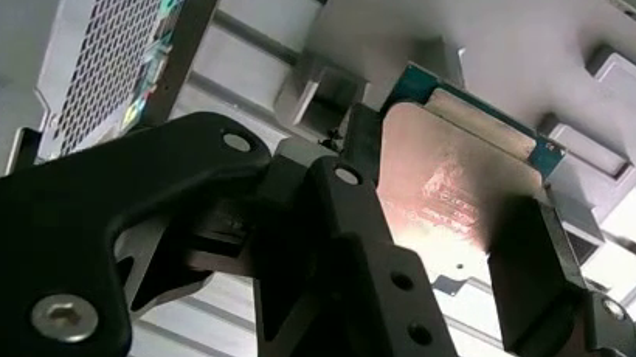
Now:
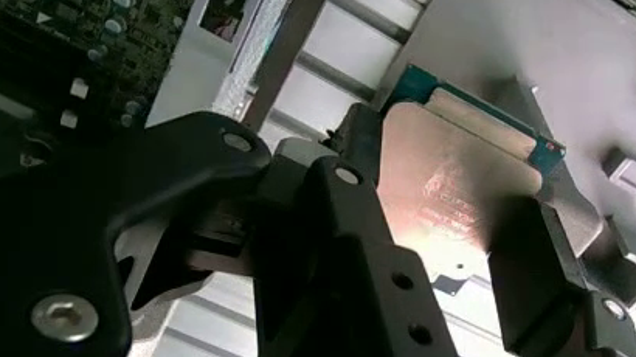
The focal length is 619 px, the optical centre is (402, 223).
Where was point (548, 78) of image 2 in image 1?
[476, 39]
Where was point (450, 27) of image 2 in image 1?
out of view
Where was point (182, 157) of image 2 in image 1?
on the gripper
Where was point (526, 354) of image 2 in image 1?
on the gripper
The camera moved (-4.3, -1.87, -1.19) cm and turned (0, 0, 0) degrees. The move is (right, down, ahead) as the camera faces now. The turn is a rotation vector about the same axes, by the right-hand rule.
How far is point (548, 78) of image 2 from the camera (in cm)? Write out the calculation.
In image 1: (476, 39)
Lens distortion: small
Corrected for the turn = (476, 39) rotated by (0, 0, 0) degrees = (476, 39)
Parallax in x = 476 - 548 = -72 px
Pixels from centre = 476 - 402 = 74 px
Depth = (focal length * move right - pixels from centre * move ahead) / parallax = (619 * (-4.3) - 74 * (-1.19)) / (-72) = (-2661.7 - (-88.06)) / (-72) = -2573.64 / (-72) = 35.7 cm
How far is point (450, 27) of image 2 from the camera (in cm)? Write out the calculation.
In image 1: out of view, so can't triangulate
Estimated depth: about 33.6 cm
